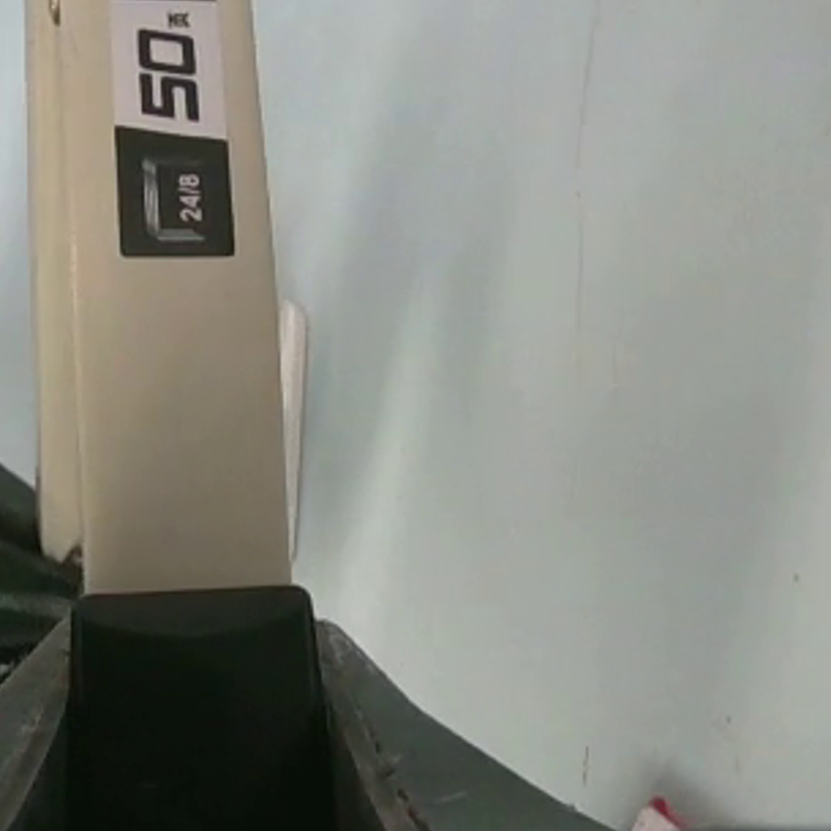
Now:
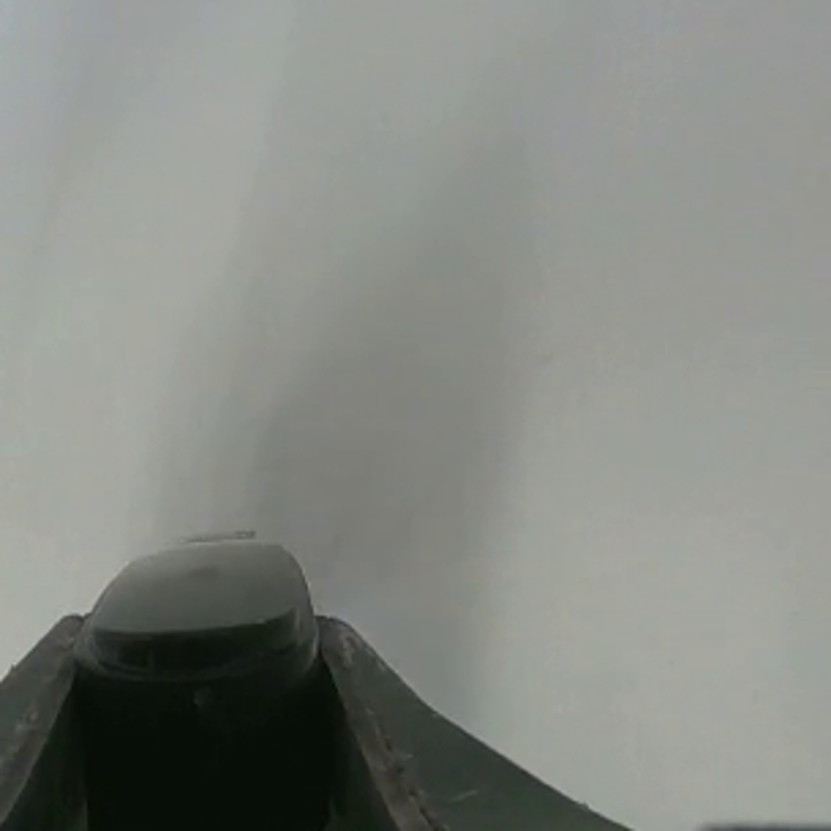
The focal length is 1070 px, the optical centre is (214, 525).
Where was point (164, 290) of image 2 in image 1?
out of view
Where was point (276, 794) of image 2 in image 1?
moved
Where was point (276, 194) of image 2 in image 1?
out of view
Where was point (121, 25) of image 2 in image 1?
out of view
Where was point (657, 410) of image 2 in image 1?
out of view
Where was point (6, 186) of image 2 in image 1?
out of view
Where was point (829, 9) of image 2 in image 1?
out of view
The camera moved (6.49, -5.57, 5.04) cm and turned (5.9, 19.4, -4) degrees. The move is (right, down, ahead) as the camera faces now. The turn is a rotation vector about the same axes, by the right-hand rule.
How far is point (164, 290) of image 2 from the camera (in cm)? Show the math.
Same point in image 1: out of view, so can't triangulate
Depth ≈ 31.2 cm
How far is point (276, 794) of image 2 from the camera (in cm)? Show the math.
Same point in image 1: it moved, so can't triangulate
Depth ≈ 12.5 cm
